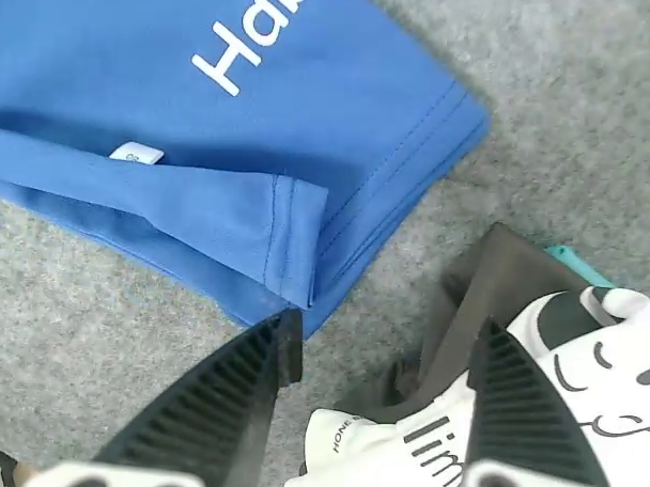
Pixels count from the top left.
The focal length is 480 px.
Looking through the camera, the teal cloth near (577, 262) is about 20.0 cm away.
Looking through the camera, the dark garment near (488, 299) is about 19.2 cm away.
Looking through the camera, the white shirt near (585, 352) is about 16.2 cm away.
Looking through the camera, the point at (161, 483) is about 7.1 cm away.
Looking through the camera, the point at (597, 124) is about 19.7 cm away.
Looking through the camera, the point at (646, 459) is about 19.1 cm away.
